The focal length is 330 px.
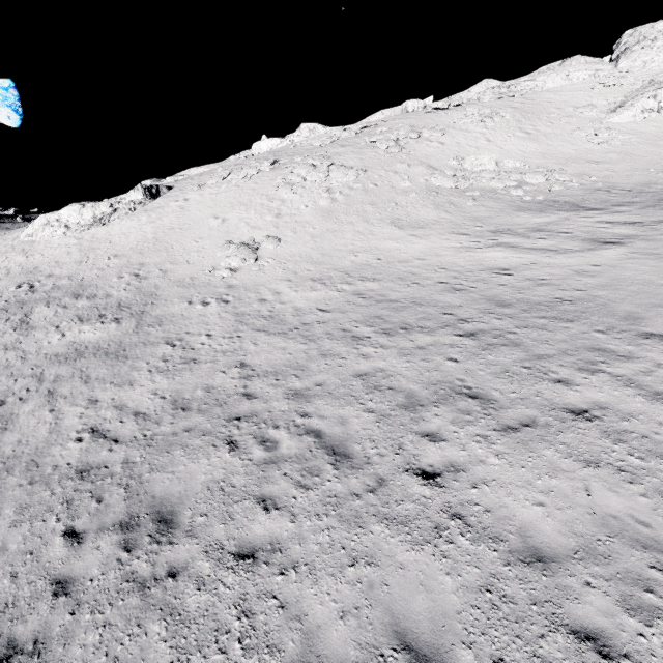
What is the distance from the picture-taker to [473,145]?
105 ft

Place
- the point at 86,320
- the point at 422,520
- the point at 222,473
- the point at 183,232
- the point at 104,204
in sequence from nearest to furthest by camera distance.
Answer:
the point at 422,520 < the point at 222,473 < the point at 86,320 < the point at 183,232 < the point at 104,204

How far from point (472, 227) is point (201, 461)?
19967 millimetres

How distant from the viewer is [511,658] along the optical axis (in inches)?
182

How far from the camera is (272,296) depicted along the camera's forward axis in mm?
17578

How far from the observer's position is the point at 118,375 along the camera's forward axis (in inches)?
523

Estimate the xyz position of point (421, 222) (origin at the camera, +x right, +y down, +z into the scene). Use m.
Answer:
(6.09, -7.43, 22.53)

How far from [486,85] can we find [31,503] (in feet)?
204

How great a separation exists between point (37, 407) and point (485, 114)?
150 ft

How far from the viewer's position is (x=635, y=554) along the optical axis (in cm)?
545

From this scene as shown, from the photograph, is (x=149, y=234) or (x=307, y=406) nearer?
(x=307, y=406)

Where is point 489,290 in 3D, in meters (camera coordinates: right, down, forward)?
(6.74, -1.75, 14.15)

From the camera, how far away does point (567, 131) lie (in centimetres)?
3309

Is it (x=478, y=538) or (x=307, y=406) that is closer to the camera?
(x=478, y=538)

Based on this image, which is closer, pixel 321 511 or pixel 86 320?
pixel 321 511

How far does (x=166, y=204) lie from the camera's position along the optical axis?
3341 cm

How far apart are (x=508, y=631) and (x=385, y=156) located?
33744 mm

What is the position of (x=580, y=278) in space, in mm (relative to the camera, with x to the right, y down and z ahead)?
(10299, -2205, 13703)

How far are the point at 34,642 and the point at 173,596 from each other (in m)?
2.31

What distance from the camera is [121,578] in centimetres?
641

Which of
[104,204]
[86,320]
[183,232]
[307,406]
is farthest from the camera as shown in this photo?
[104,204]

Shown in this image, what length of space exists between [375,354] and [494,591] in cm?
723

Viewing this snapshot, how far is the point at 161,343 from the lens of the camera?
1511cm
